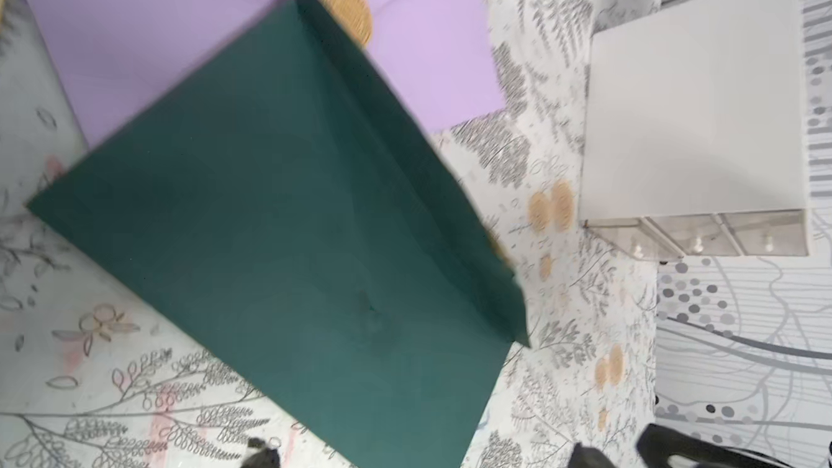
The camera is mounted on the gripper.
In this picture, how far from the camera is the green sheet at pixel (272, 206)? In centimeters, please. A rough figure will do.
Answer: 16 cm
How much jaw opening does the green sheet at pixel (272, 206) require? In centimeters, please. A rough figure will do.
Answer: 12 cm
